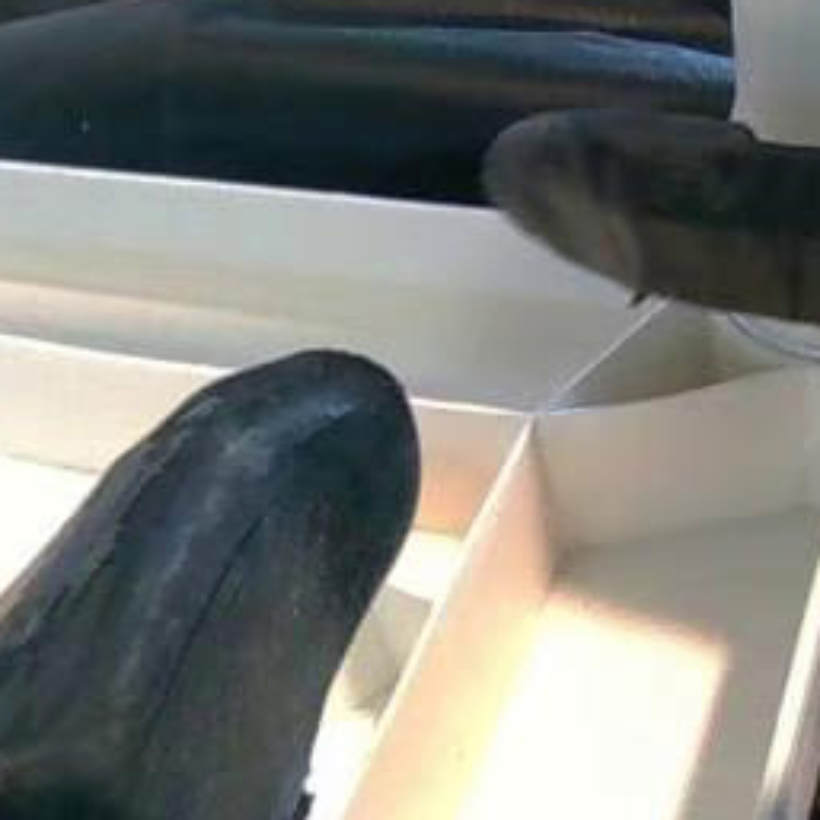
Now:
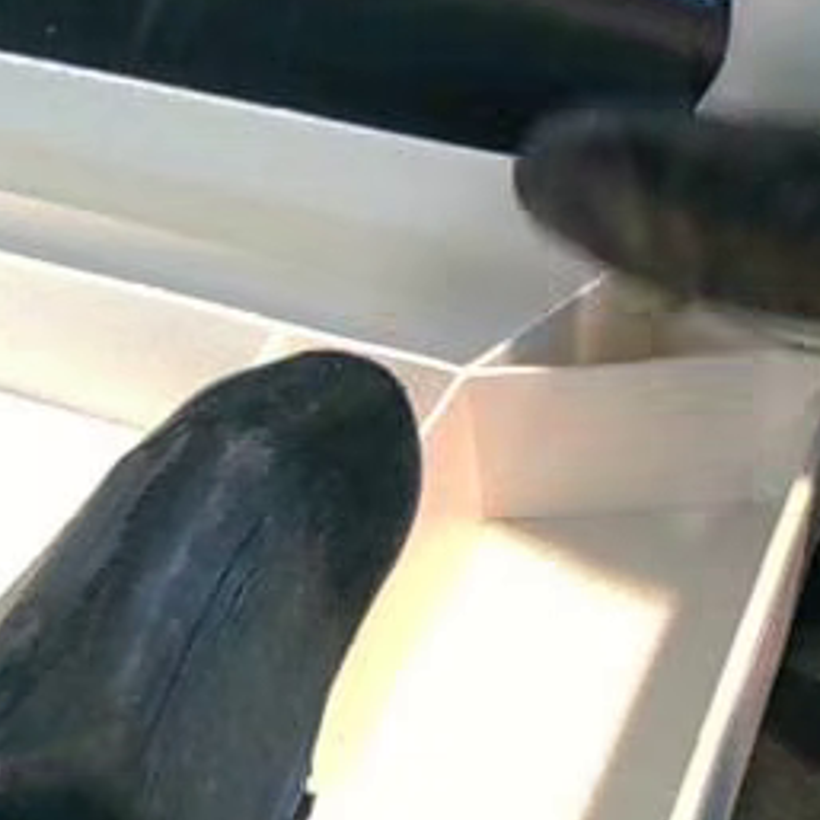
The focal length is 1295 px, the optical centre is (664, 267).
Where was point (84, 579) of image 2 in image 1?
on the gripper
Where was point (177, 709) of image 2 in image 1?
on the gripper
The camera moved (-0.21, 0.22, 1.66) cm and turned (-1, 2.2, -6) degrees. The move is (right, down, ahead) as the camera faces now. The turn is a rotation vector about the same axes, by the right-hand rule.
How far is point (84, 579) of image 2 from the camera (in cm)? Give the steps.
Same point in image 1: it moves with the camera, so can't triangulate
Estimated depth ~ 6.5 cm
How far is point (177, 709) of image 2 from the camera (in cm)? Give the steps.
Same point in image 1: it moves with the camera, so can't triangulate
Estimated depth ~ 6.3 cm
